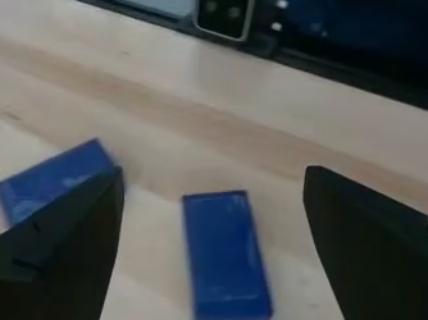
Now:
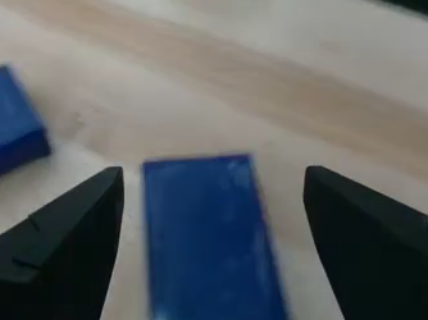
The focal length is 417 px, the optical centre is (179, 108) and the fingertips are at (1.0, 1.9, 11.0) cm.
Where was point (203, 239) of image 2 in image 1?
[218, 241]
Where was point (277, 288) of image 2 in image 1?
[262, 272]
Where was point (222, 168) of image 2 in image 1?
[228, 198]
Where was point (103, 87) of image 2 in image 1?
[154, 150]
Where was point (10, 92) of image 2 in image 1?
[100, 155]
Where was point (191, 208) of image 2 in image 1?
[211, 222]
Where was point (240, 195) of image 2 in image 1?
[239, 215]
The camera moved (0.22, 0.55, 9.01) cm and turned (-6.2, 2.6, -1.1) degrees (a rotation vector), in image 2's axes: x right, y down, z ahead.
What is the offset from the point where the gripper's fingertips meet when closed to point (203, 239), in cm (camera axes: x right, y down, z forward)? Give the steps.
Match in image 1: (218, 241)
Lens distortion: small
With the camera's turn undone = (218, 241) rotated by (6.2, -2.6, 1.1) degrees = (196, 193)
Shift in y = 193 − 239 = -46 px
Pixels from centre = 193 − 108 = 85 px
Depth = (focal length × move down − pixels from centre × move ahead) ÷ shift = (417 × 0.55 − 85 × 9.01) ÷ (-46) = (229.35 − 765.85) ÷ (-46) = -536.5 ÷ (-46) = 11.7 cm
Right of the camera = (x − centre x) × depth ÷ focal length = (203 − 179) × 11.7 ÷ 417 = 0.7 cm
Down from the camera = (y − centre y) × depth ÷ focal length = (239 − 108) × 11.7 ÷ 417 = 3.7 cm
Offset = (right, down, depth) − fingertips = (0.7, 3.7, 11.7) − (1.0, 1.9, 11.0) = (-0.3, 1.8, 0.7) cm
Would closing now pinch that exact spot? no
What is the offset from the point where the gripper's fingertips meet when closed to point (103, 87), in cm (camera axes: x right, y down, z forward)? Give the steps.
Match in image 1: (154, 150)
Lens distortion: small
With the camera's turn undone = (154, 150) rotated by (6.2, -2.6, 1.1) degrees = (135, 104)
Shift in x = 135 − 103 = 32 px
Pixels from centre = 135 − 179 = -44 px
Depth = (focal length × move right − pixels from centre × move ahead) ÷ shift = (417 × 0.22 − (-44) × 9.01) ÷ 32 = (91.74 − (-396.44)) ÷ 32 = 488.18 ÷ 32 = 15.3 cm
Right of the camera = (x − centre x) × depth ÷ focal length = (103 − 179) × 15.3 ÷ 417 = -2.8 cm
Down from the camera = (y − centre y) × depth ÷ focal length = (87 − 108) × 15.3 ÷ 417 = -0.8 cm
Offset = (right, down, depth) − fingertips = (-2.8, -0.8, 15.3) − (1.0, 1.9, 11.0) = (-3.8, -2.7, 4.3) cm
Would closing now pinch that exact spot? no
